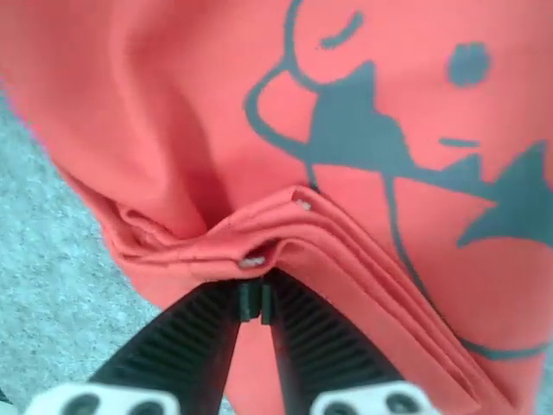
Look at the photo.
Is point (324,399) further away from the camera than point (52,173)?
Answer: no
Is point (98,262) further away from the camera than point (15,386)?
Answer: no
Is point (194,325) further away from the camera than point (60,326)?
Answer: no
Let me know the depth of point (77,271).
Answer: 5.9 inches
